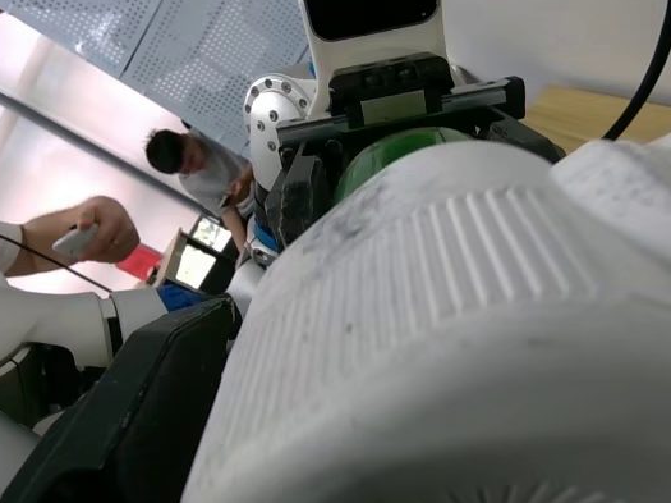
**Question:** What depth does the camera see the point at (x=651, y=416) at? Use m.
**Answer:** 0.047 m

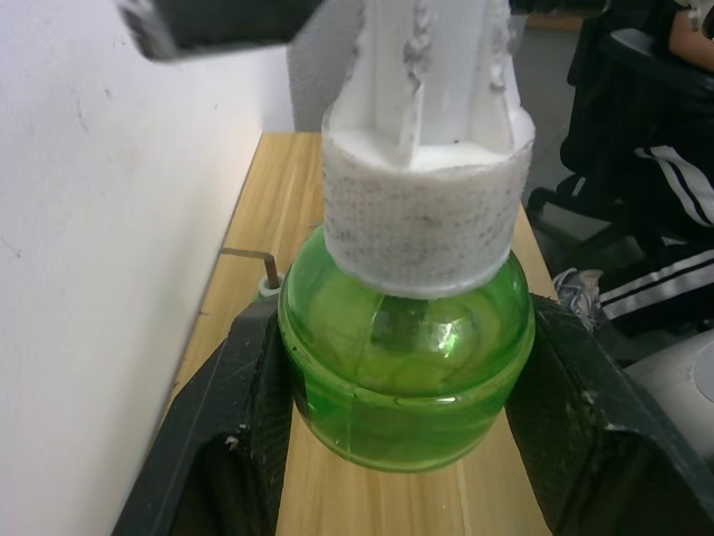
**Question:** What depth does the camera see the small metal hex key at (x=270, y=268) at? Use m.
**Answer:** 0.296 m

